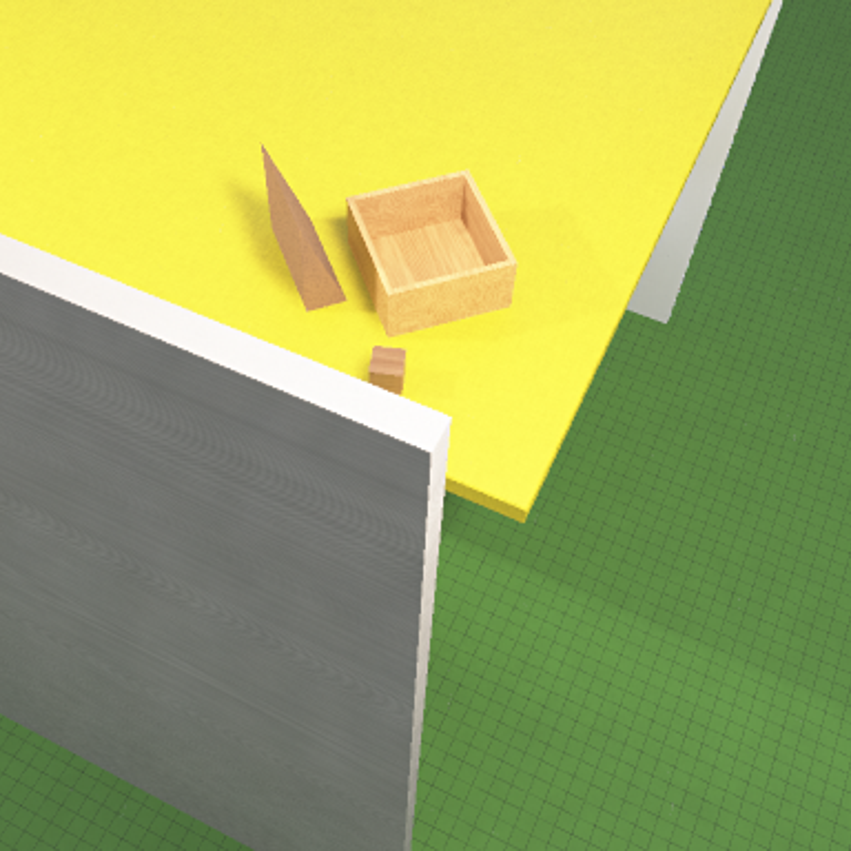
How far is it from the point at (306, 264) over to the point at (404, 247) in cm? about 16.0 cm
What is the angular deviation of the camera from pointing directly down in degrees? about 33 degrees
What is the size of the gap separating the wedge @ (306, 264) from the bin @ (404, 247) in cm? about 2.7 cm
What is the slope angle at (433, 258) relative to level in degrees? about 0 degrees
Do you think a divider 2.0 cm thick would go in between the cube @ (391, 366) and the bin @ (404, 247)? yes
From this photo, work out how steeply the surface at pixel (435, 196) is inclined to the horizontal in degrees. about 90 degrees
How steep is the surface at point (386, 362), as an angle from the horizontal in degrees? about 2 degrees
